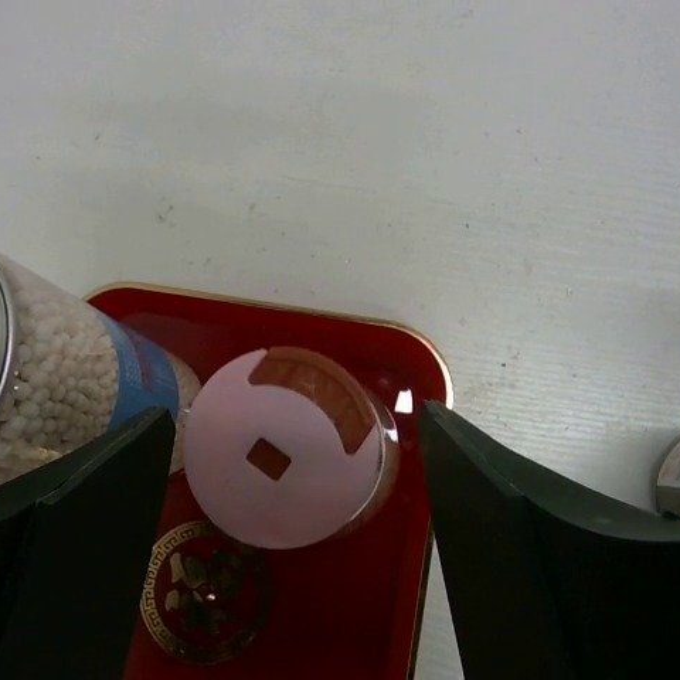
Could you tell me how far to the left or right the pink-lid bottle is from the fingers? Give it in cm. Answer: 0.2 cm left.
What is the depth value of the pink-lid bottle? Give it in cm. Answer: 12.7 cm.
